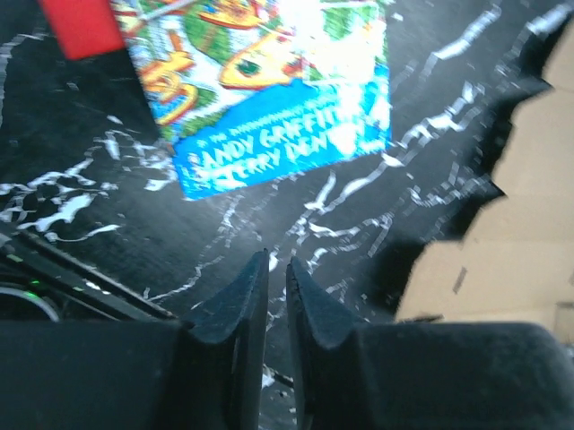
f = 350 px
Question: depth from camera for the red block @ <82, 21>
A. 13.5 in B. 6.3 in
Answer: B. 6.3 in

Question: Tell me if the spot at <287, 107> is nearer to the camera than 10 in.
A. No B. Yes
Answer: B. Yes

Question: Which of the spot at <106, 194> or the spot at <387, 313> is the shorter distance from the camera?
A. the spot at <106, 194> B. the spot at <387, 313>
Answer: A. the spot at <106, 194>

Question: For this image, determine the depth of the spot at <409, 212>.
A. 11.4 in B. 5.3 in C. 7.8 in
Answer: A. 11.4 in

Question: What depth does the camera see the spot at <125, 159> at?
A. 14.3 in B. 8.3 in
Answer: B. 8.3 in

